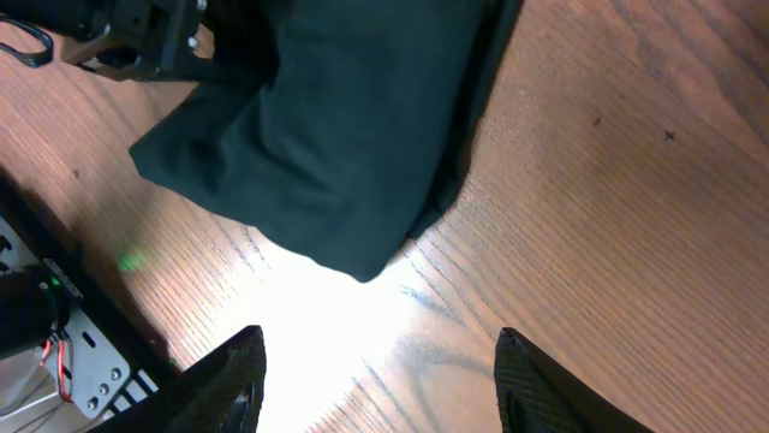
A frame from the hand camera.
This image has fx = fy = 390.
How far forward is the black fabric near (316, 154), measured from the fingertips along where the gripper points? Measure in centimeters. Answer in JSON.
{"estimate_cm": 16.8}
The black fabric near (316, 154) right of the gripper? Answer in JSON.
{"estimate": false}
